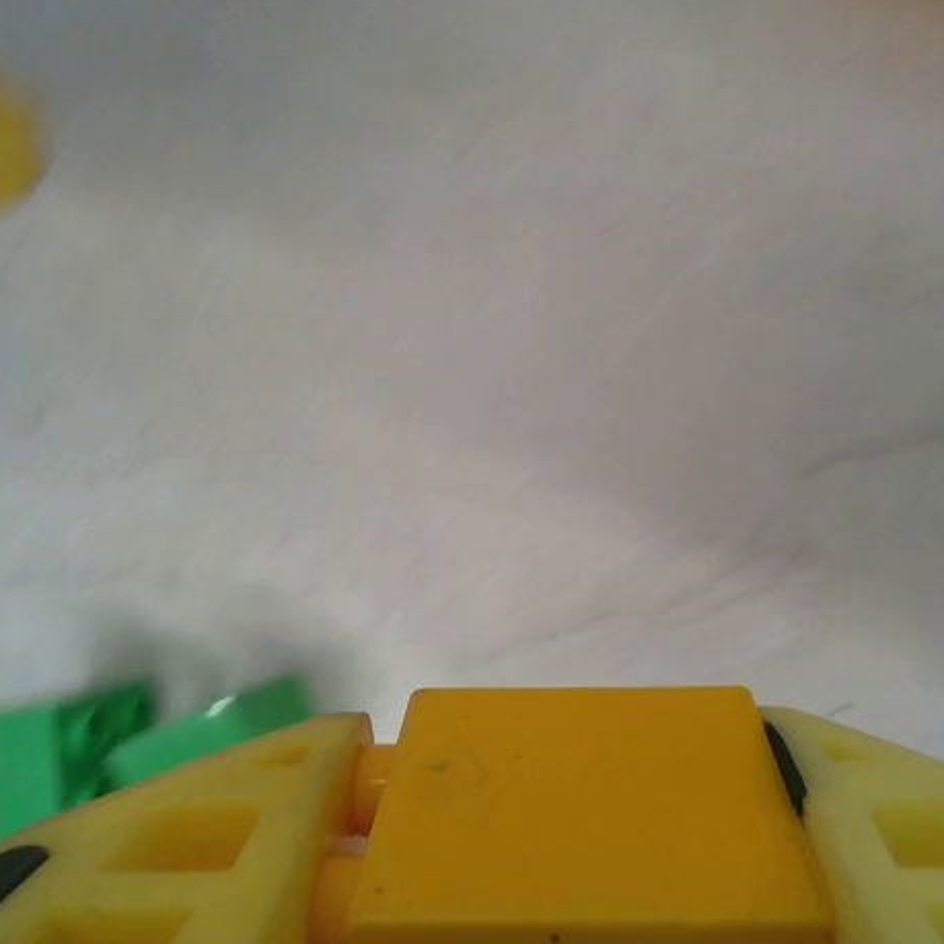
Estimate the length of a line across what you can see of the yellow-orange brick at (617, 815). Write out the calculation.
Actual size ≈ 3.8 cm
Opposite edges: (375, 815), (794, 815)
Apparent size = 794 - 375 = 419 px
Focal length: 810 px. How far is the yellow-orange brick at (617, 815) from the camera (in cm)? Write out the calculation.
Distance from the camera = focal length × actual size / apparent size = 810 × 3.8 / 419 = 7.3 cm
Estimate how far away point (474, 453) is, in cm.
19.9
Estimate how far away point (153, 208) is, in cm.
22.2
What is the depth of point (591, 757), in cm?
7.9
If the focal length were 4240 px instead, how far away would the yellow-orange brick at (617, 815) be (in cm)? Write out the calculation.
Distance from the camera = focal length × actual size / apparent size = 4240 × 3.8 / 419 = 38.5 cm
